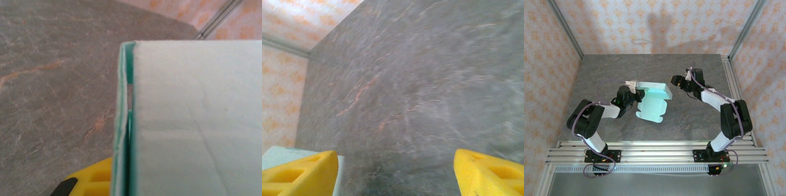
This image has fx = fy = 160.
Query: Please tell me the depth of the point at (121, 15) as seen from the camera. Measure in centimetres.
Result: 39.8 cm
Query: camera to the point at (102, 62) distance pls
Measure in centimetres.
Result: 26.4 cm
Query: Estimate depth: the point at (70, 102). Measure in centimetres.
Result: 19.5 cm
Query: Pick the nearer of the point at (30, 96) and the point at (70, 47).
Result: the point at (30, 96)
